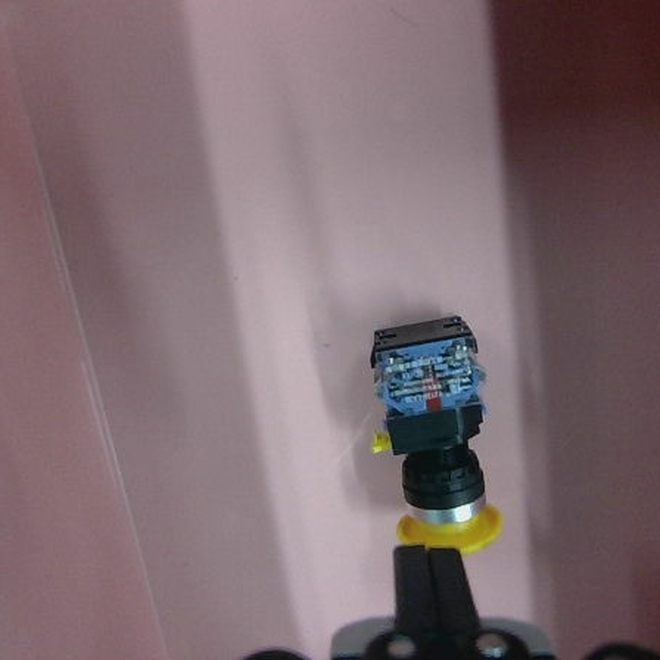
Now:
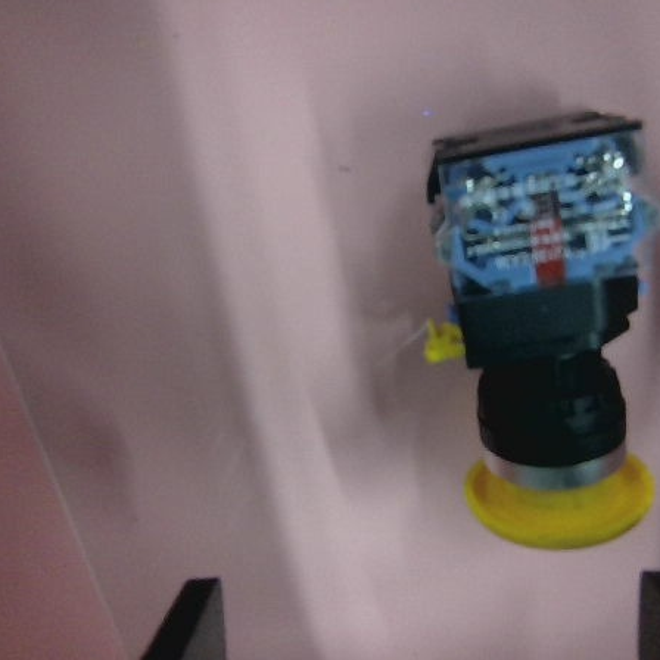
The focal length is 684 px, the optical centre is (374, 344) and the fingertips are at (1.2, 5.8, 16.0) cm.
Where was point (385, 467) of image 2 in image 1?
[349, 511]
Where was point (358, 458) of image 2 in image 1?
[332, 507]
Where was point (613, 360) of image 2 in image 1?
[475, 448]
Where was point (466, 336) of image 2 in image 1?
[392, 438]
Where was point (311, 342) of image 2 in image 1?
[305, 439]
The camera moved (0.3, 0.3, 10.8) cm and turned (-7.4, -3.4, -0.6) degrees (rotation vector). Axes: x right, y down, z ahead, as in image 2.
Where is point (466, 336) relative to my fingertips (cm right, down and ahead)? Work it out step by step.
In image 1: (392, 438)
Lens distortion: small
Without the rotation = (392, 438) rotated by (7.4, 3.4, 0.6) degrees = (432, 350)
Parallax in x = 432 − 466 = -34 px
Pixels from centre = 432 − 374 = 58 px
Depth = (focal length × move right − pixels from centre × move ahead) / parallax = (684 × 0.3 − 58 × 10.8) / (-34) = (205.2 − 626.4) / (-34) = -421.2 / (-34) = 12.4 cm
Right of the camera = (x − centre x) × depth / focal length = (466 − 374) × 12.4 / 684 = 1.7 cm
Down from the camera = (y − centre y) × depth / focal length = (336 − 344) × 12.4 / 684 = -0.1 cm
Offset = (right, down, depth) − fingertips = (1.7, -0.1, 12.4) − (1.2, 5.8, 16.0) = (0.5, -5.9, -3.6) cm
Between the fingers? no
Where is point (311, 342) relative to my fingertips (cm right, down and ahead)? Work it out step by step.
In image 1: (305, 439)
Lens distortion: small
Without the rotation = (305, 439) rotated by (7.4, 3.4, 0.6) degrees = (346, 349)
Parallax in x = 346 − 311 = 35 px
Pixels from centre = 346 − 374 = -28 px
Depth = (focal length × move right − pixels from centre × move ahead) / parallax = (684 × 0.3 − (-28) × 10.8) / 35 = (205.2 − (-302.4)) / 35 = 507.6 / 35 = 14.5 cm
Right of the camera = (x − centre x) × depth / focal length = (311 − 374) × 14.5 / 684 = -1.3 cm
Down from the camera = (y − centre y) × depth / focal length = (342 − 344) × 14.5 / 684 = 0.0 cm
Offset = (right, down, depth) − fingertips = (-1.3, 0.0, 14.5) − (1.2, 5.8, 16.0) = (-2.5, -5.8, -1.5) cm
Between the fingers? no
